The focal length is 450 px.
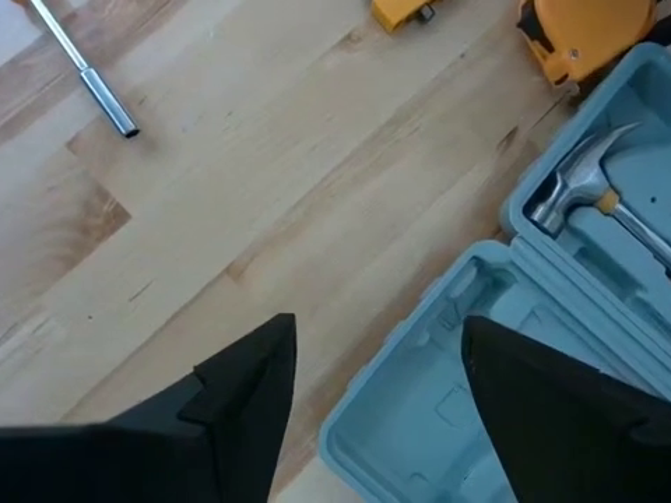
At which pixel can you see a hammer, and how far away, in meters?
(652, 238), 0.212 meters

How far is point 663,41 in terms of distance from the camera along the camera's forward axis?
0.712 ft

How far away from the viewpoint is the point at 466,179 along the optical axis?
0.745ft

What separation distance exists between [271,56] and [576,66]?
149 mm

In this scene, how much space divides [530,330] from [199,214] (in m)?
0.163

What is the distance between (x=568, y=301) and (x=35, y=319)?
239 millimetres

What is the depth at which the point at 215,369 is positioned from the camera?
74mm

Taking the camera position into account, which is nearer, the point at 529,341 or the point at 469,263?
the point at 529,341

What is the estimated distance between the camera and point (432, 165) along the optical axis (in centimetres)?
22.6

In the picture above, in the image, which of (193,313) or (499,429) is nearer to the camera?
(499,429)

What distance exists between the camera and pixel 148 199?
0.699ft

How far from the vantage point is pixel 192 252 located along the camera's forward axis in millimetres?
213

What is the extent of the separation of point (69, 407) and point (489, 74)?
0.258 m

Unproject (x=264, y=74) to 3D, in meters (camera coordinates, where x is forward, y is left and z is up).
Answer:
(0.223, 0.035, 0.087)

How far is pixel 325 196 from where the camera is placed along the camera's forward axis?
0.220m

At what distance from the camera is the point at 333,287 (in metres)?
0.217

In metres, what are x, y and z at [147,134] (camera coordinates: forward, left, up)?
(0.216, 0.089, 0.055)

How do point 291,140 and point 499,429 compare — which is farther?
point 291,140
